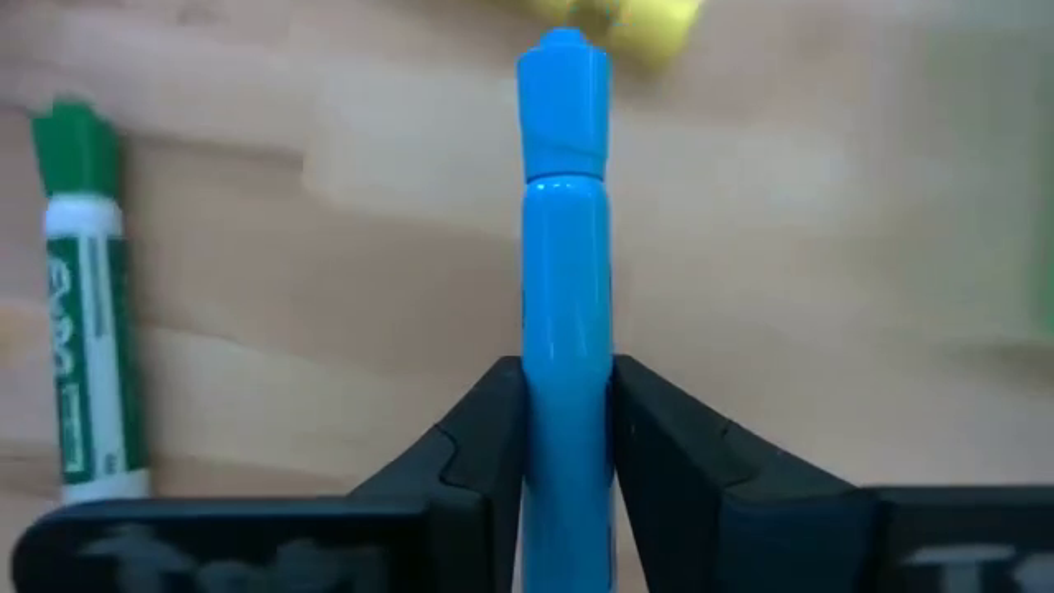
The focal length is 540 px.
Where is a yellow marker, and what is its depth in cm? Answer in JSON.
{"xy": [638, 27], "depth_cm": 14.0}
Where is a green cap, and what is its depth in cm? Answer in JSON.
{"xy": [74, 137], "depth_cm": 14.4}
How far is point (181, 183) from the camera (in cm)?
15.7
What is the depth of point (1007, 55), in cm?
14.9
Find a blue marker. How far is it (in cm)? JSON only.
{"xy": [562, 71], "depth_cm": 9.9}
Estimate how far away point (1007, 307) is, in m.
0.14
